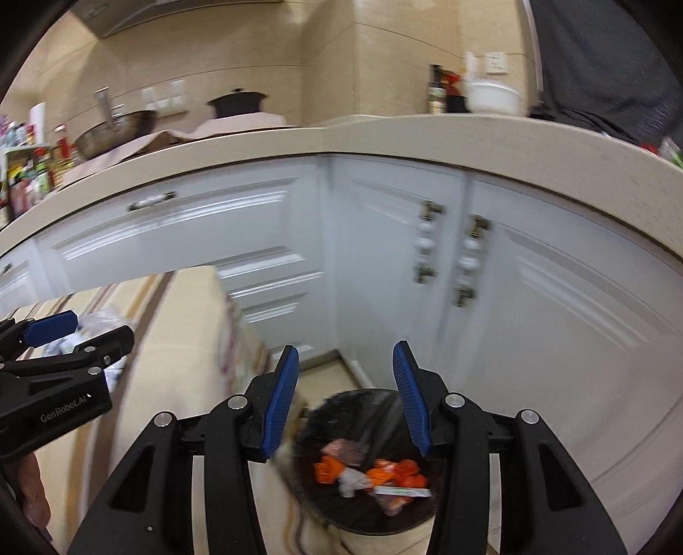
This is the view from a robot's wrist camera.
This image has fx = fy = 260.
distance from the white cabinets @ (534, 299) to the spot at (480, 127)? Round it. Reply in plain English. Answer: About 19cm, straight-line.
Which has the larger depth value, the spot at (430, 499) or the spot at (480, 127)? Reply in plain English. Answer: The spot at (430, 499) lies farther out.
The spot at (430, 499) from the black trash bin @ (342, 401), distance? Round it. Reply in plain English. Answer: Close to 24cm.
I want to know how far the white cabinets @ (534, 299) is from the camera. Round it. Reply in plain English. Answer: Around 23cm.
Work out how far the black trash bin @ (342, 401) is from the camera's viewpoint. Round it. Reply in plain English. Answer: 44cm from the camera.
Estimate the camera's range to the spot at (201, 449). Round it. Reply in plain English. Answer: 6cm from the camera.
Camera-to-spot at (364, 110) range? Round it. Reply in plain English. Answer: Roughly 60cm.
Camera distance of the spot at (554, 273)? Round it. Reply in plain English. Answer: Approximately 20cm.
